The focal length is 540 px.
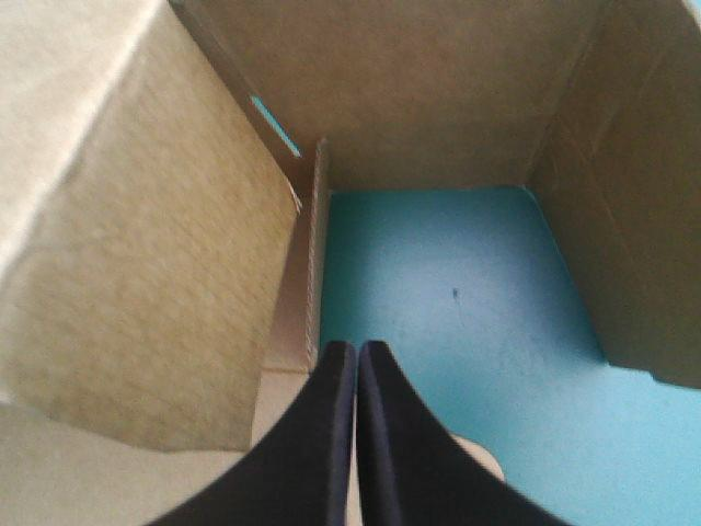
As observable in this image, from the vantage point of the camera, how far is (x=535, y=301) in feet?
0.90

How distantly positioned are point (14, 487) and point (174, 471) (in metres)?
0.09

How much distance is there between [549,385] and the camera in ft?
0.86

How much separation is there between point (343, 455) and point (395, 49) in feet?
0.50

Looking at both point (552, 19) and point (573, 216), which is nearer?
point (552, 19)

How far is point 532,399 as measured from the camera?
0.26 m

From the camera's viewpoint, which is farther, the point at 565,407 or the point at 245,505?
the point at 565,407

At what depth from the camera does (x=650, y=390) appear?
255 millimetres

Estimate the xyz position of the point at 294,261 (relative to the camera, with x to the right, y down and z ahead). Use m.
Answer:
(-0.031, 0.013, 0.302)

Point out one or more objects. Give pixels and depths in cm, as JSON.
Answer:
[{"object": "teal-green cover", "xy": [449, 285], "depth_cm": 28.3}]

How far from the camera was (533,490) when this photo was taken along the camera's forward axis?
25.4 cm

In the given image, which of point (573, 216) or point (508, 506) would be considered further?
point (573, 216)

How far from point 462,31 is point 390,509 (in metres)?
0.16

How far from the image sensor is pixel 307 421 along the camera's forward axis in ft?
0.28

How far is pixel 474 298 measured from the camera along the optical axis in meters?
0.28

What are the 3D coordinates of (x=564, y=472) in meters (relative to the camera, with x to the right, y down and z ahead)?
(0.100, 0.109, 0.254)

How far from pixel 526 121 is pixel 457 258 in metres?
0.08

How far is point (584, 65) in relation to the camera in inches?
7.85
